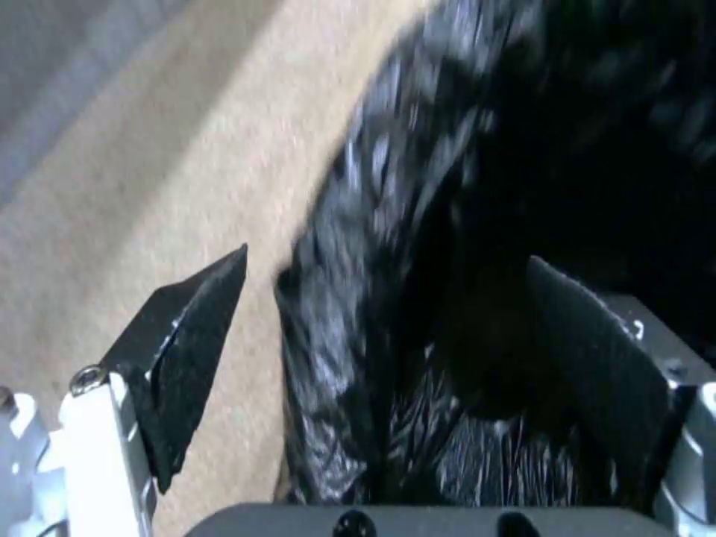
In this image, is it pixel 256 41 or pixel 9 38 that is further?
pixel 256 41

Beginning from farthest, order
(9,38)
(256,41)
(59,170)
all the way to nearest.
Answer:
1. (256,41)
2. (59,170)
3. (9,38)

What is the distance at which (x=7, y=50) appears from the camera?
33.2cm

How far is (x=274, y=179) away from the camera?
403 mm

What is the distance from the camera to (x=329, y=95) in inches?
17.70

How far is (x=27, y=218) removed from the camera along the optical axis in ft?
1.190

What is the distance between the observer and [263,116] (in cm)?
43.0

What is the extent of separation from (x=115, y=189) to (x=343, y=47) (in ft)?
0.987

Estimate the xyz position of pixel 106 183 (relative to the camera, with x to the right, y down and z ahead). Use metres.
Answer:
(-0.270, -0.069, 0.385)

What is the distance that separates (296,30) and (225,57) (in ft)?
0.316

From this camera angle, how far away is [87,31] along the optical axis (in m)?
0.385

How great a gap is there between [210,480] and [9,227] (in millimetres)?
283

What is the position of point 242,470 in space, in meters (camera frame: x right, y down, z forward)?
(-0.099, 0.131, 0.309)

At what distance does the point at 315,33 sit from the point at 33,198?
352 millimetres

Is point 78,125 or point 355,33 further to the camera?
point 355,33

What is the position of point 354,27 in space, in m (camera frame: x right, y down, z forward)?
(-0.004, -0.245, 0.489)

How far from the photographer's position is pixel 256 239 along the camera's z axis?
1.238 ft

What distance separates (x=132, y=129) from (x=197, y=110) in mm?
72

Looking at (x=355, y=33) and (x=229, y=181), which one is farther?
(x=355, y=33)

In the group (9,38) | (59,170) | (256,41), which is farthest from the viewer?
(256,41)

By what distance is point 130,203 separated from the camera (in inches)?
14.90

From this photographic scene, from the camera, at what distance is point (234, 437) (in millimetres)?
318

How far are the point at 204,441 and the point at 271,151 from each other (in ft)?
0.787
